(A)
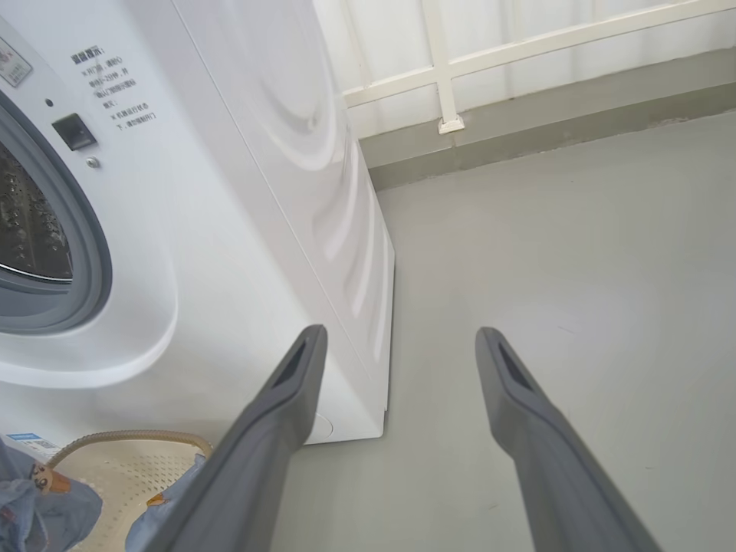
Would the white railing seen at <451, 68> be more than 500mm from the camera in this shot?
yes
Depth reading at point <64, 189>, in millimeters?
around 295mm
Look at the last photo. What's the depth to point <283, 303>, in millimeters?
around 331mm
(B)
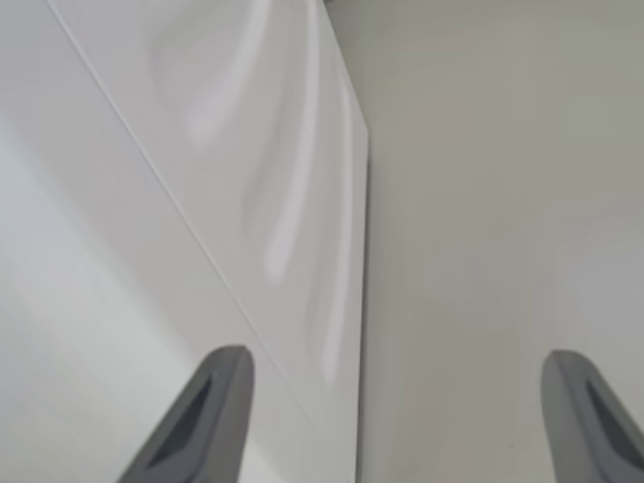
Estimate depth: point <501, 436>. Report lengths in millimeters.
around 447mm
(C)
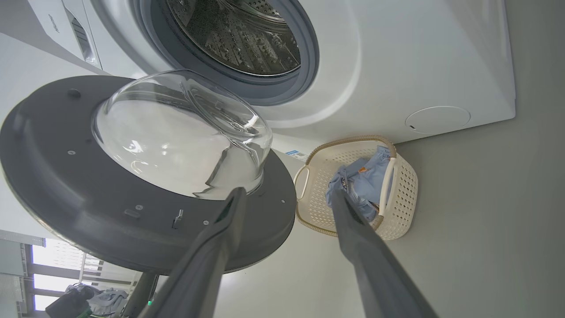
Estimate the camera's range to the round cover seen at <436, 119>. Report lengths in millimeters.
around 396mm
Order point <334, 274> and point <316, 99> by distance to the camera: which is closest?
point <316, 99>
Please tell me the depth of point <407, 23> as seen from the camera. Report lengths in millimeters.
around 244mm
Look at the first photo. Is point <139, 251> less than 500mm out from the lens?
yes
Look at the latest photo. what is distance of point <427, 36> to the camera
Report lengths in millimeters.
around 252mm
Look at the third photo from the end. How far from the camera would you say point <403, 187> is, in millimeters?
around 1032mm
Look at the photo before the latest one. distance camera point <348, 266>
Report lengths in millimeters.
around 532mm
